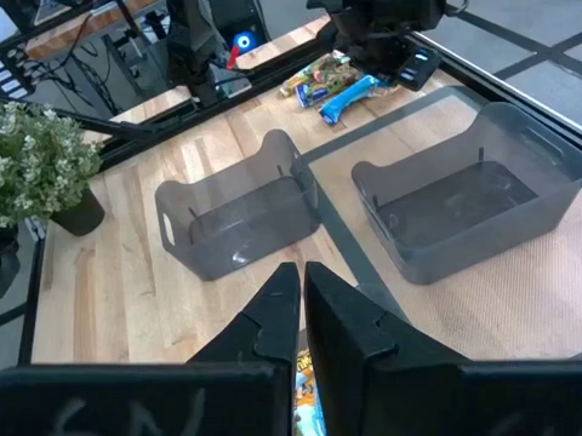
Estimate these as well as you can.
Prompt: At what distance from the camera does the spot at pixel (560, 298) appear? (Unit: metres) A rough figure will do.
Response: 0.38

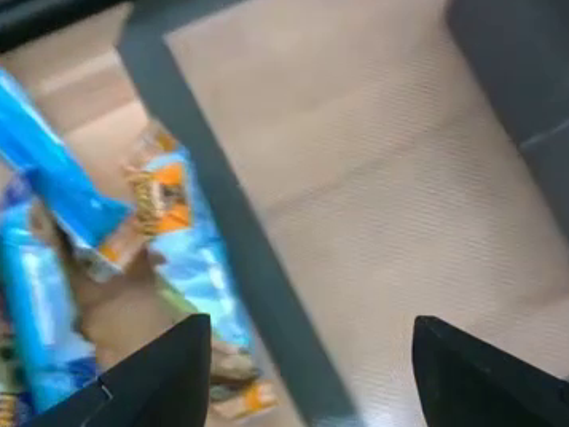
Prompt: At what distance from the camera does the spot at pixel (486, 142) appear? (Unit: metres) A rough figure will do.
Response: 0.27

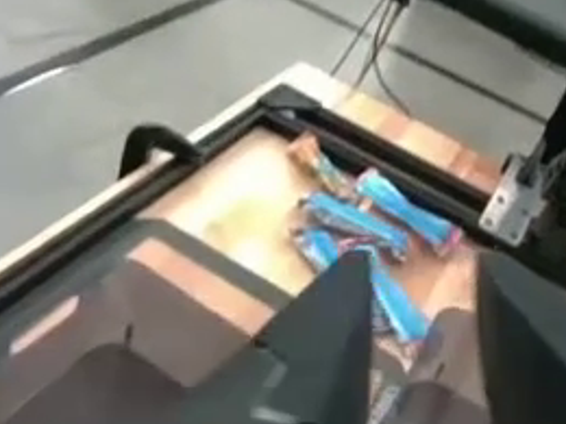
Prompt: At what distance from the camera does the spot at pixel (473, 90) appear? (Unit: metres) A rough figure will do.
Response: 2.94

